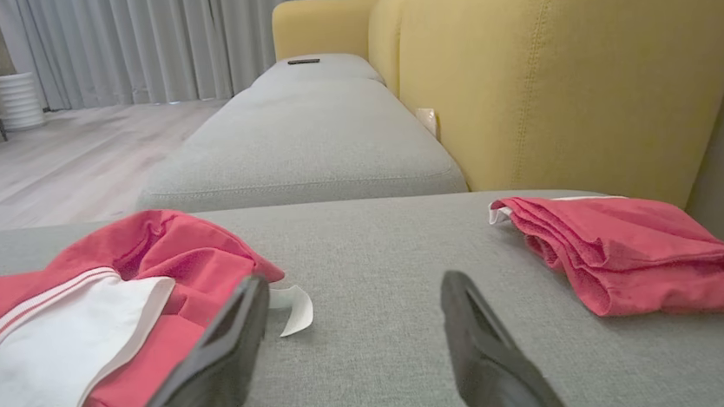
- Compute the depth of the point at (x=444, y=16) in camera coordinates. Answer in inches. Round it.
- 37 inches.
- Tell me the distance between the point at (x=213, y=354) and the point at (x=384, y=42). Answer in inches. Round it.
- 79 inches.
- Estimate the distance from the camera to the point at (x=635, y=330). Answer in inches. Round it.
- 10 inches.
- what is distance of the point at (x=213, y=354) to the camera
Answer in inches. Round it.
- 3 inches.
